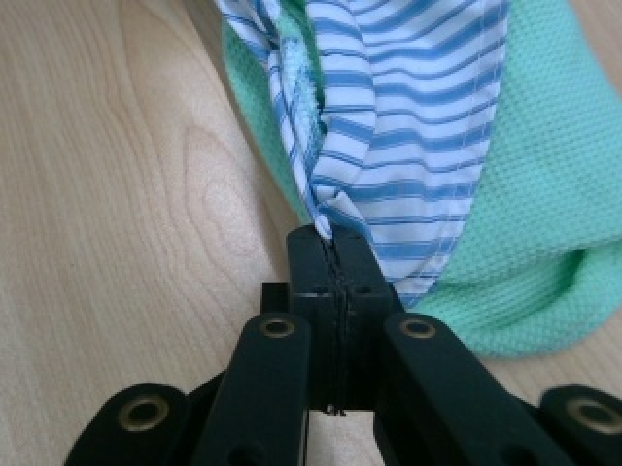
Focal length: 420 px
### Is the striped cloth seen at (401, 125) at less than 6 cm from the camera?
No

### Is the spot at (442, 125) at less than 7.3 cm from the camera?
No

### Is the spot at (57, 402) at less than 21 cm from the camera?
Yes

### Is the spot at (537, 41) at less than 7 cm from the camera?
No

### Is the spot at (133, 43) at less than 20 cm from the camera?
Yes

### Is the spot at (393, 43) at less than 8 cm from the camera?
No

